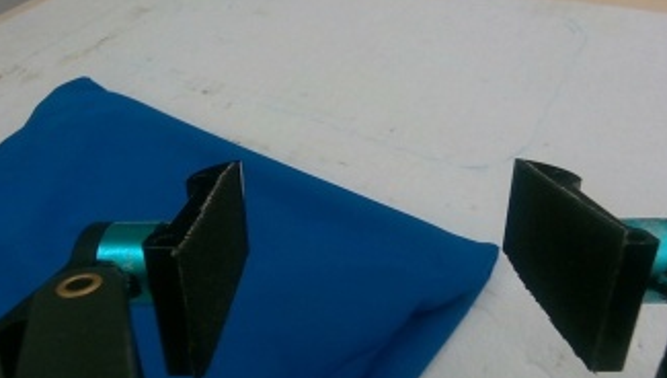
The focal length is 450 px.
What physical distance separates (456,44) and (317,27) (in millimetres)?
122

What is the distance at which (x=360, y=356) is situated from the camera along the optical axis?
0.176m

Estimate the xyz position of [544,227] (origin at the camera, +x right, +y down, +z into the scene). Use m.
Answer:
(0.044, 0.008, 0.093)

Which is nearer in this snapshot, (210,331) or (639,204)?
(210,331)

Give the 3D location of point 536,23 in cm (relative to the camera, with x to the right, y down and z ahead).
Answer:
(15.0, -12.2, 33.0)

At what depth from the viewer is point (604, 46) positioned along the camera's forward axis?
0.298 metres

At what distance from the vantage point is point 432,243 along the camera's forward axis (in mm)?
201

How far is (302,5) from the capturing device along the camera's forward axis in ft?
1.380

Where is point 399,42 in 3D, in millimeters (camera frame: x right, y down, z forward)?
(50, -113, 344)

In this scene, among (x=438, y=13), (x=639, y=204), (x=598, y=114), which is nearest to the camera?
(x=639, y=204)

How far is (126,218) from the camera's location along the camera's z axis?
0.828 ft

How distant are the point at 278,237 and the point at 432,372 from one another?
9.5cm

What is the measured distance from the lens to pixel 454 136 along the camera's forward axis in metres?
0.261

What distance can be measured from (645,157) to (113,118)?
33.6 cm

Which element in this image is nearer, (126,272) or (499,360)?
(126,272)

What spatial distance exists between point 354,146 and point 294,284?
0.329 feet

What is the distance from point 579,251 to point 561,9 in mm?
323

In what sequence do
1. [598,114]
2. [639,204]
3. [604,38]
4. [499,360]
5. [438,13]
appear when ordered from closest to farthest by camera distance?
[499,360], [639,204], [598,114], [604,38], [438,13]

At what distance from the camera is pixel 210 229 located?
86 millimetres

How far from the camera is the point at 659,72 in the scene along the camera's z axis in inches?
10.63

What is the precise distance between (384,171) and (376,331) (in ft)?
0.321

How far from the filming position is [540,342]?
0.566 feet

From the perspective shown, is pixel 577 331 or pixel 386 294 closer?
pixel 577 331
